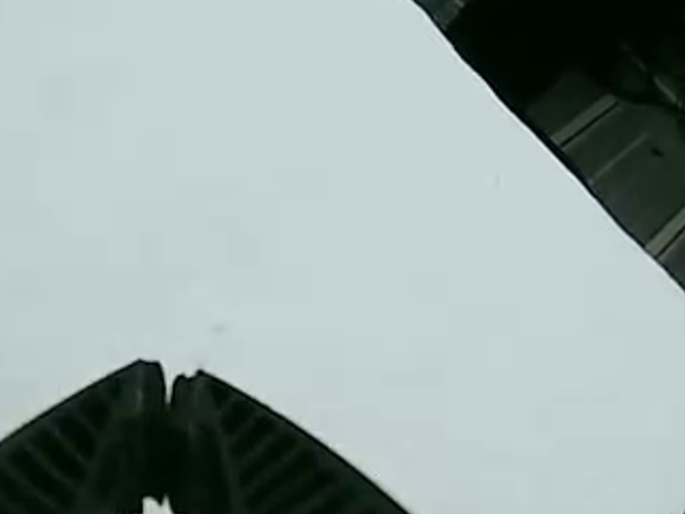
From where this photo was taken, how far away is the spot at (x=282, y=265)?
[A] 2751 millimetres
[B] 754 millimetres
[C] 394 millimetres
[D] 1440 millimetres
[C] 394 millimetres
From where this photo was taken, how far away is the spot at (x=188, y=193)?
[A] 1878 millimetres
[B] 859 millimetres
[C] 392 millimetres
[C] 392 millimetres
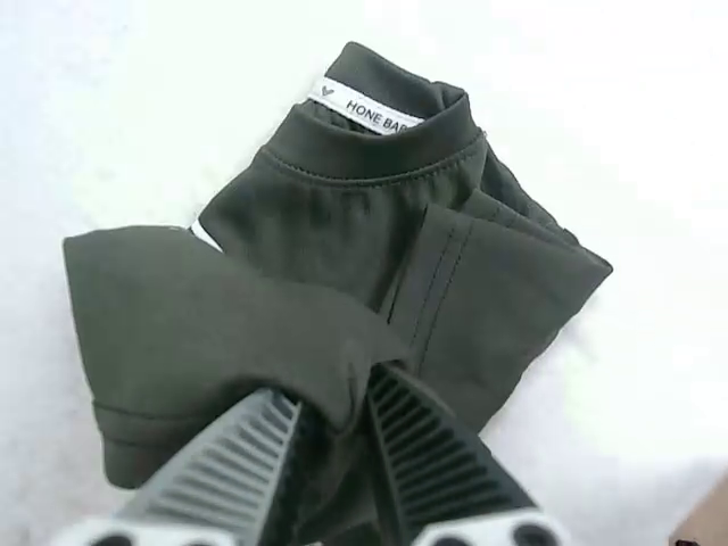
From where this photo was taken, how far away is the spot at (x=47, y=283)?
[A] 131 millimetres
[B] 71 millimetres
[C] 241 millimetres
[C] 241 millimetres
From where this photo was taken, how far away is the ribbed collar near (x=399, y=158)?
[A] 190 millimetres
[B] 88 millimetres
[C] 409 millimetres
[A] 190 millimetres
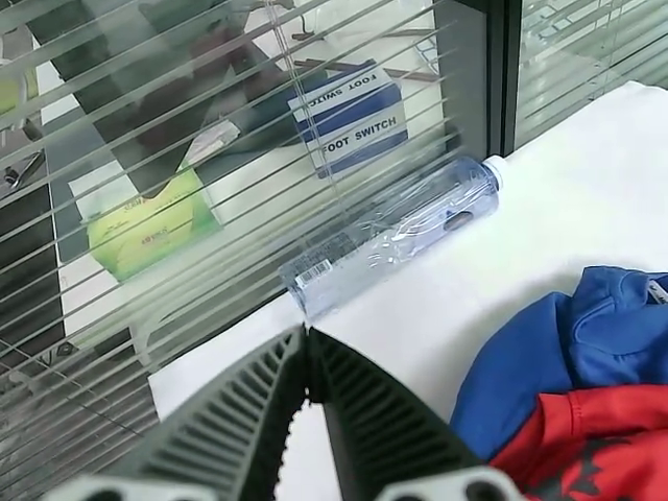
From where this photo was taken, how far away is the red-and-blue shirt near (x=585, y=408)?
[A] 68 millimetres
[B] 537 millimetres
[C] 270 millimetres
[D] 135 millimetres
[C] 270 millimetres
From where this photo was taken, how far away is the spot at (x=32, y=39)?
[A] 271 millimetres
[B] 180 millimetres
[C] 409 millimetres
[A] 271 millimetres
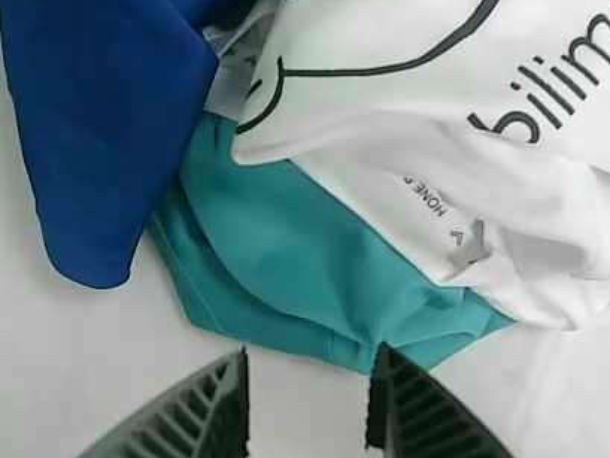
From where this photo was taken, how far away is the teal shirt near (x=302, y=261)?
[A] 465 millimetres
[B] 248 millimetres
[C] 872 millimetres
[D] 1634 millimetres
[B] 248 millimetres
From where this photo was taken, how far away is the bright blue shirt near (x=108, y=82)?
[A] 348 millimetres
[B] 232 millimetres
[B] 232 millimetres
